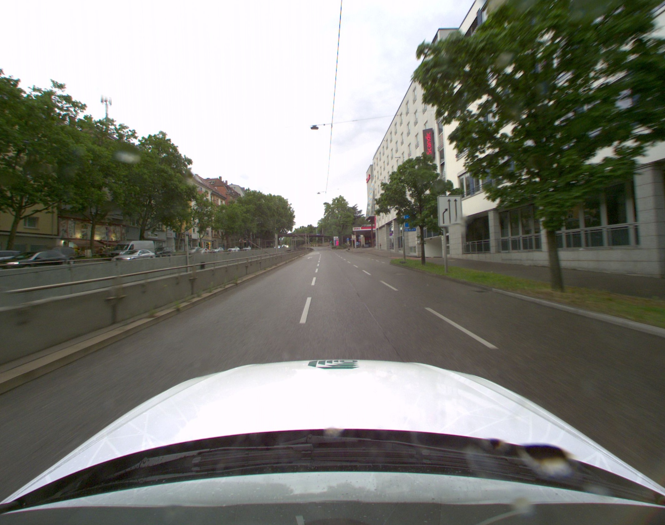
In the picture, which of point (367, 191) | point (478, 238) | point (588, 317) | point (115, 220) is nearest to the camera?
point (588, 317)

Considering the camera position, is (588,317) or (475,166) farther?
(475,166)

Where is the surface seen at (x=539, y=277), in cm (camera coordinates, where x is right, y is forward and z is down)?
(797, 1178, 56)

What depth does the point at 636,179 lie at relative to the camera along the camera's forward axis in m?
11.3

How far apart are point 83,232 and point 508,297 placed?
5145 cm

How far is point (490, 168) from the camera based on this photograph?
11126 mm

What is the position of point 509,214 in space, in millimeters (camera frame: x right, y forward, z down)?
(13158, 22422, -3531)

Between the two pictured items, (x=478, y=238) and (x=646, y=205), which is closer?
(x=646, y=205)

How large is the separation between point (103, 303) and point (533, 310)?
8796 millimetres

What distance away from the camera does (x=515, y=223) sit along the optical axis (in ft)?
73.1

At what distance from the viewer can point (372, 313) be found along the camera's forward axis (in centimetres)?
687

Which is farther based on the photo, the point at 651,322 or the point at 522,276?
the point at 522,276

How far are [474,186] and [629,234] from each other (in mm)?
12240

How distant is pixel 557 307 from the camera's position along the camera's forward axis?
7206mm

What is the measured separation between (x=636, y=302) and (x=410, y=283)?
6258mm

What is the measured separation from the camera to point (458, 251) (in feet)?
87.7

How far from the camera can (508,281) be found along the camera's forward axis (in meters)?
11.3

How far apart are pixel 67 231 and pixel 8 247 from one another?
1249cm

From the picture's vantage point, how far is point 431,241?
38077 millimetres

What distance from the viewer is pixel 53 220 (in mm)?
36792

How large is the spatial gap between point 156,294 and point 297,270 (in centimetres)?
1165

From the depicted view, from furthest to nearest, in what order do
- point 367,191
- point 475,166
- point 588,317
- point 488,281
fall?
point 367,191
point 488,281
point 475,166
point 588,317

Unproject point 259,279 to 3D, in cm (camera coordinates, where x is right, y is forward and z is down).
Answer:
(-338, 1408, 77)
